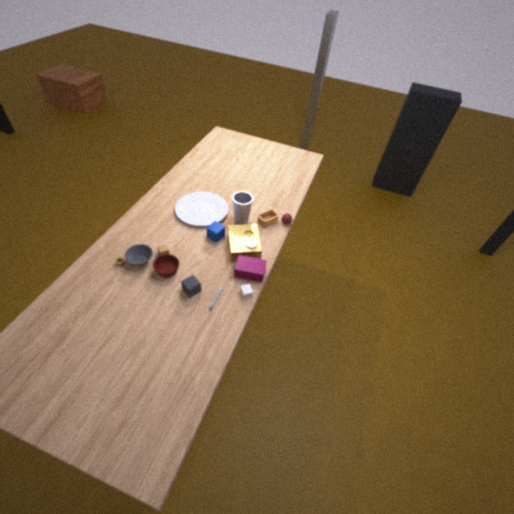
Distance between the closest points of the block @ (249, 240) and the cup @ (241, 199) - 36 mm
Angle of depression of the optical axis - 48 deg
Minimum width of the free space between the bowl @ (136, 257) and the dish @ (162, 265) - 15 mm
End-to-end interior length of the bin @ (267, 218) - 60 mm
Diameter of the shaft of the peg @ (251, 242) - 38 mm
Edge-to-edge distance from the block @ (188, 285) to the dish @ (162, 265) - 49 mm
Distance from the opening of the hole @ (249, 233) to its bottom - 8 mm
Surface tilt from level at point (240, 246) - 1 deg
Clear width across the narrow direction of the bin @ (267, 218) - 36 mm
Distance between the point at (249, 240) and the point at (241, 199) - 177 mm
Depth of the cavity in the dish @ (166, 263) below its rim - 25 mm
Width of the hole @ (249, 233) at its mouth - 33 mm
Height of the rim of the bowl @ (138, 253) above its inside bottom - 28 mm
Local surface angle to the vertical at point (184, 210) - 75 deg
